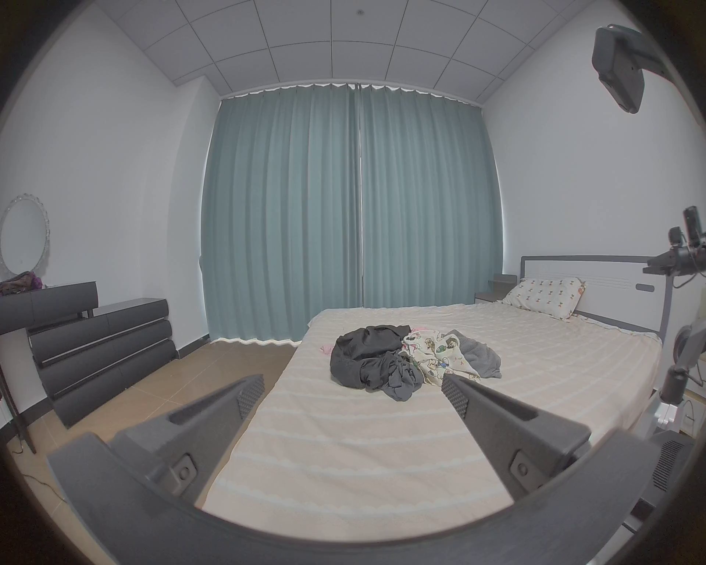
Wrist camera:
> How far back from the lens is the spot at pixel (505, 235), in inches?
Around 69.8 inches.
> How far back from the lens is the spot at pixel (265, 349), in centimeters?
Around 170.7 centimeters.
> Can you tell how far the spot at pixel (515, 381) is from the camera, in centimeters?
Around 43.9 centimeters.
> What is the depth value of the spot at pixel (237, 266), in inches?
Around 68.6 inches.
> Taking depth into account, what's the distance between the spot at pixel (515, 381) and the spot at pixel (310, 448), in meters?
Around 0.614 meters.
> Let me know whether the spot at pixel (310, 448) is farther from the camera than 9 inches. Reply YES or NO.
YES.
